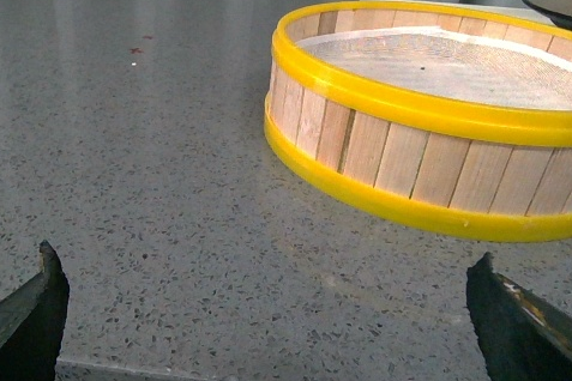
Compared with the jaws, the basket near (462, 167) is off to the right.
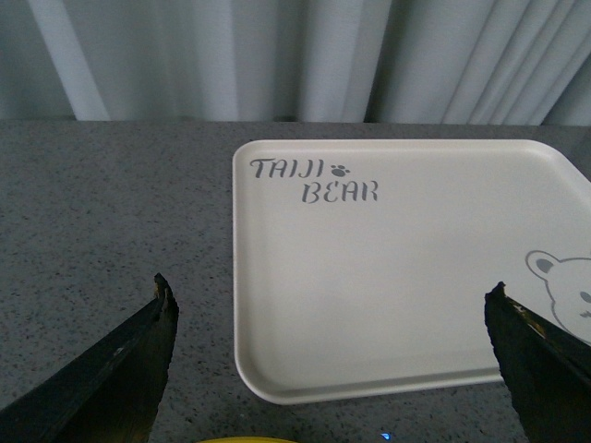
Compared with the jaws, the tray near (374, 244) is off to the right.
